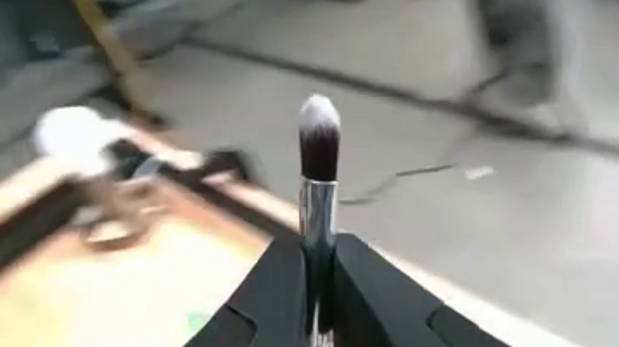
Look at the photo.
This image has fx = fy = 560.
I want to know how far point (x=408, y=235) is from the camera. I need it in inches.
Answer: about 65.4 in
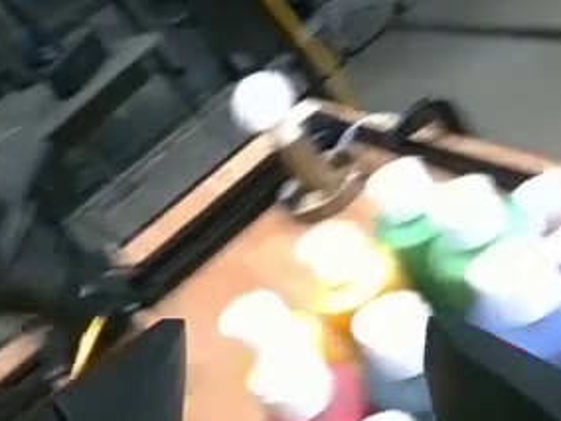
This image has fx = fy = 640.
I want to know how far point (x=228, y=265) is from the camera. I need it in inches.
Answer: about 27.4 in
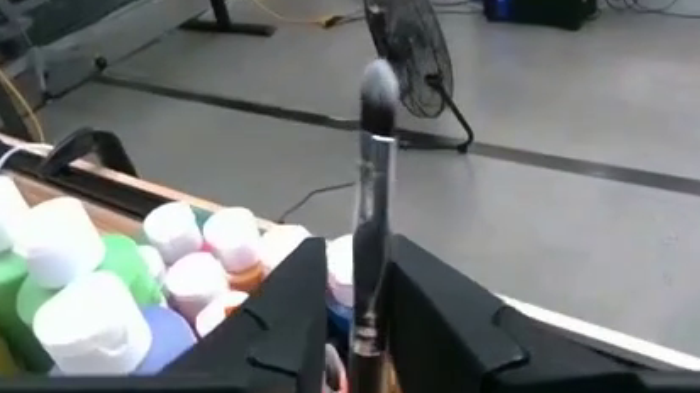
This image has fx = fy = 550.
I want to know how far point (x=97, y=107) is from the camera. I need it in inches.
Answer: about 101.5 in
